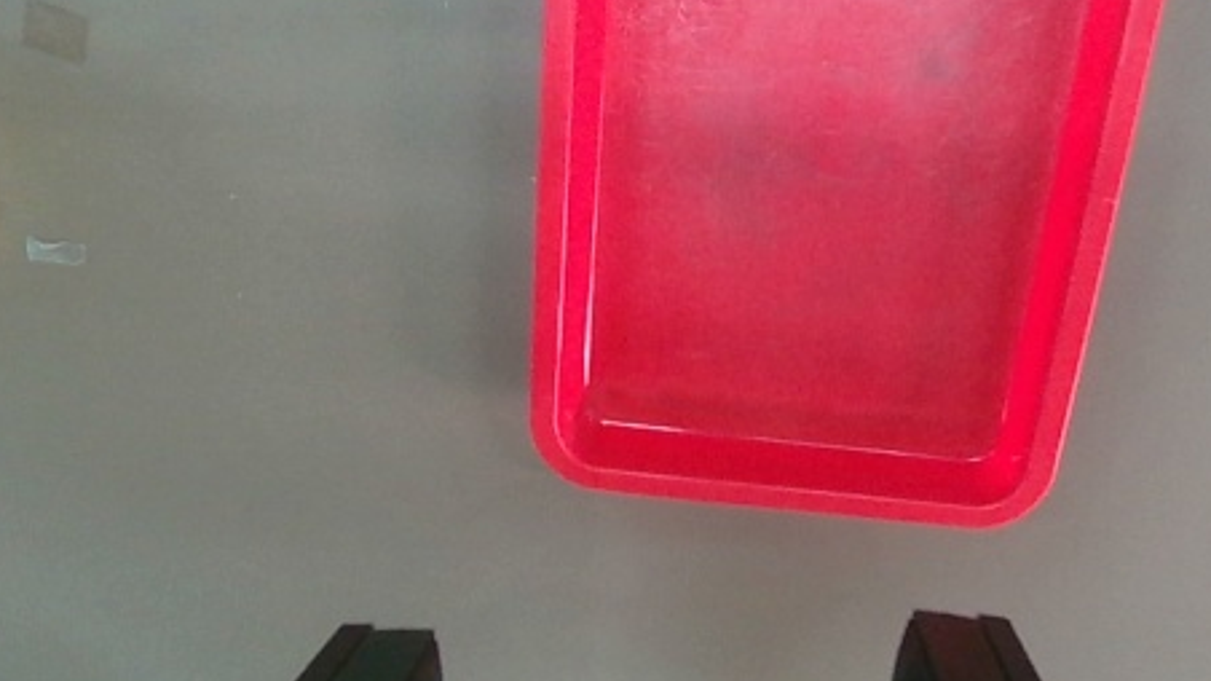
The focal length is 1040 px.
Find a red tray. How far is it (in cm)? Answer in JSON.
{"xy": [853, 146], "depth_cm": 49.5}
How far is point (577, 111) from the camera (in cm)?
47.7
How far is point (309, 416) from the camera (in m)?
0.554
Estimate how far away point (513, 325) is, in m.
0.533
